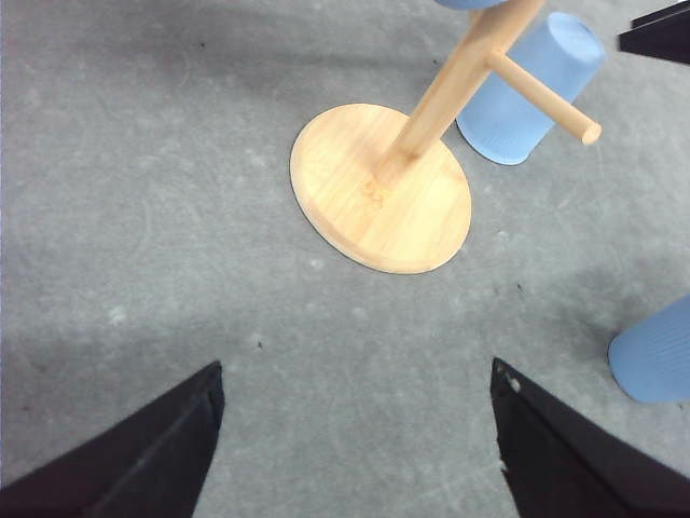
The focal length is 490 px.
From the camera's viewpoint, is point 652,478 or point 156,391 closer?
point 652,478

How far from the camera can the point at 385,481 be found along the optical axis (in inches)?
11.39

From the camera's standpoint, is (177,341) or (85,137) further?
(85,137)

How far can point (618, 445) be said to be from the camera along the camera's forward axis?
8.7 cm

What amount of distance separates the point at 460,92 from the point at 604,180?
293mm

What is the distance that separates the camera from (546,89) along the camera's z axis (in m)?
0.242

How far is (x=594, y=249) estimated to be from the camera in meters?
0.457

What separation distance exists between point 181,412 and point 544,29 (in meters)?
0.400

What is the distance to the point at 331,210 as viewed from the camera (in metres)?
0.349

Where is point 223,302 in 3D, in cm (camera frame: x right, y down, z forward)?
(-8.3, 2.7, 30.1)

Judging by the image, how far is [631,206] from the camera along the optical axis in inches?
20.07

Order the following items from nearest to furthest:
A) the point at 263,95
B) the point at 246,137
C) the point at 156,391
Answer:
1. the point at 156,391
2. the point at 246,137
3. the point at 263,95

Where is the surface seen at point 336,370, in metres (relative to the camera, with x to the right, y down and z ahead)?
(-0.014, 0.071, 0.309)

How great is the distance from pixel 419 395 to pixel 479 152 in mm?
242

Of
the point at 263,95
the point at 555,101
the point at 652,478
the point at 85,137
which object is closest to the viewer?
the point at 652,478

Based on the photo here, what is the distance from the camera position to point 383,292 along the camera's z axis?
34.8 cm

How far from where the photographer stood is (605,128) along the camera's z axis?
1.835 feet

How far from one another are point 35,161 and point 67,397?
0.145 meters

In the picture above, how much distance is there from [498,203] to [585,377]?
160 mm

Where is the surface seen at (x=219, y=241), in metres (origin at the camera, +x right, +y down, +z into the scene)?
(-0.090, -0.011, 0.318)

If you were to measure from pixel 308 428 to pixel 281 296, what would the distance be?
3.29 inches

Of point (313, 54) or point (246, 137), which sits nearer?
point (246, 137)

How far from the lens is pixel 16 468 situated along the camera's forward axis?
22.7 cm
